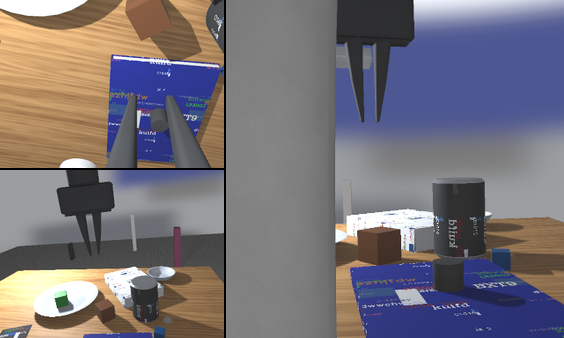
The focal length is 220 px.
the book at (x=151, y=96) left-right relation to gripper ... right
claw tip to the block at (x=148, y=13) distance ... 150 millimetres
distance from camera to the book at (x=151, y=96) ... 372 millimetres
